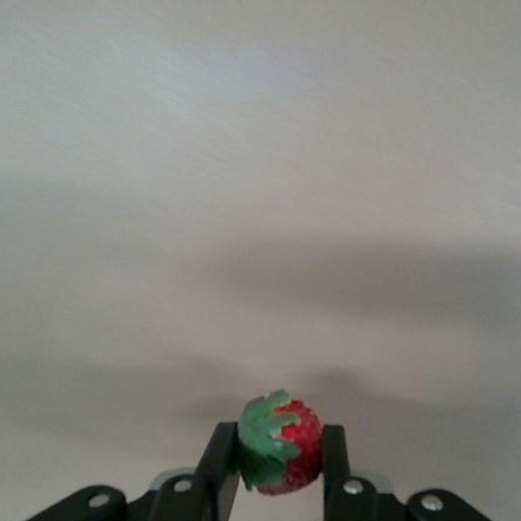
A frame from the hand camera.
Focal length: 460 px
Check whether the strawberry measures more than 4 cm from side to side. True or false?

False

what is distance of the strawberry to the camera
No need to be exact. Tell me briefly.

14 cm or so.

